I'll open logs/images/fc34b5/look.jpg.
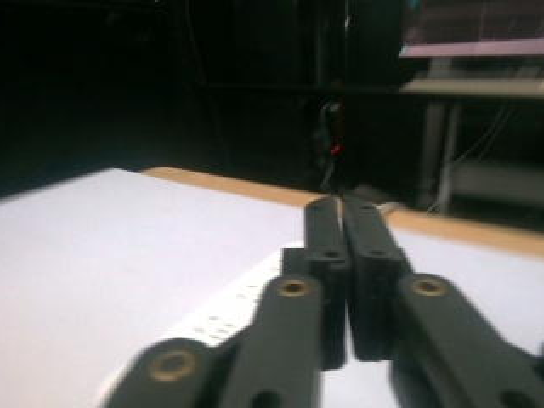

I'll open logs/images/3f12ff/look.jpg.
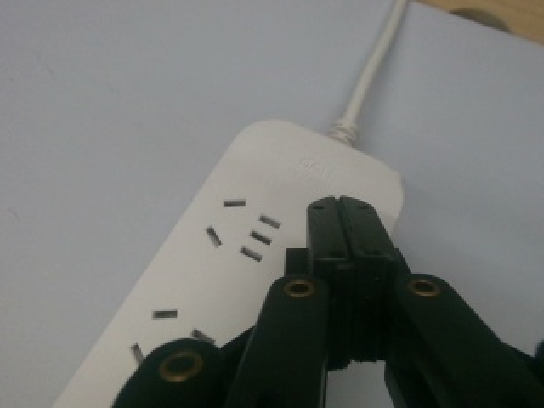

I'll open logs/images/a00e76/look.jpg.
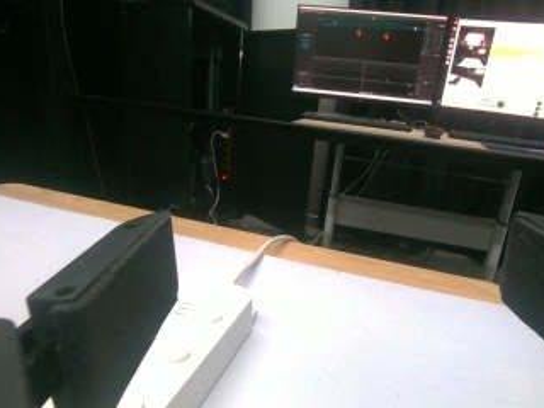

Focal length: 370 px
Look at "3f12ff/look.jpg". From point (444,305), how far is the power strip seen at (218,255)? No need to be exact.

8 centimetres.

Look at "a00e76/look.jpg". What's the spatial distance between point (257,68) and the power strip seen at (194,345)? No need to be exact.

210 centimetres.

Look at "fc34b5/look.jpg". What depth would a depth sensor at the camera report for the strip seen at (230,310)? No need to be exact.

27 centimetres.

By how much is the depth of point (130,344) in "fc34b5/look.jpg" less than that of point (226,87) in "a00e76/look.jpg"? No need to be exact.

191 centimetres.

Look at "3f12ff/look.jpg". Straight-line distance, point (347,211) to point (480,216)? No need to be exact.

10 centimetres.

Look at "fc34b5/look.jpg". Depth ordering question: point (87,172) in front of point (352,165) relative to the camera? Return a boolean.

True

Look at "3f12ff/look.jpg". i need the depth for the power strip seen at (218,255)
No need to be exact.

13 centimetres.

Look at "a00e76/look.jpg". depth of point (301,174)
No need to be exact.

209 centimetres.

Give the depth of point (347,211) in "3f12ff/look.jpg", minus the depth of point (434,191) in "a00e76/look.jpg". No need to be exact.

-190 centimetres.

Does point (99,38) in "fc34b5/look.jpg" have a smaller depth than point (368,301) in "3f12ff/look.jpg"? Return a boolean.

False

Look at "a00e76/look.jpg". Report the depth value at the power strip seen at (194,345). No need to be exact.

23 centimetres.

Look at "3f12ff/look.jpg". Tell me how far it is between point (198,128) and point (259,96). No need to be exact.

4 centimetres.

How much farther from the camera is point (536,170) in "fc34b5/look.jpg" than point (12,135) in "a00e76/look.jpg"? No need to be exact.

24 centimetres.

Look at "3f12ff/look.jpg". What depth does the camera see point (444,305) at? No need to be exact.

6 centimetres.

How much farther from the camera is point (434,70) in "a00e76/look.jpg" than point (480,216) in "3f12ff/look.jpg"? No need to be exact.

137 centimetres.

